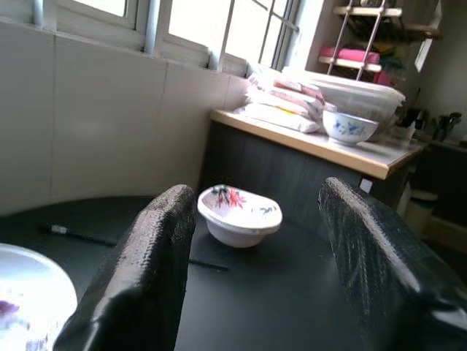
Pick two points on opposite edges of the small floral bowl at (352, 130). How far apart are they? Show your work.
True size ≈ 10.1 cm
Opposite edges: (323, 124), (372, 135)
Size in the image = √((372 − 323)² + (135 − 124)²) = 50 px
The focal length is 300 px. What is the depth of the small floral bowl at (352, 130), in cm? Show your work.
Depth = focal length × true size / size in the image = 300 × 10.1 / 50 = 60.6 cm
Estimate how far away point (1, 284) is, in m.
0.272
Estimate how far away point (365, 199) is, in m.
0.080
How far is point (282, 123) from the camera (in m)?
0.701
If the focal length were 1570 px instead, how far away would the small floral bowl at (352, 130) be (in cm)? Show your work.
Depth = focal length × true size / size in the image = 1570 × 10.1 / 50 = 317.1 cm
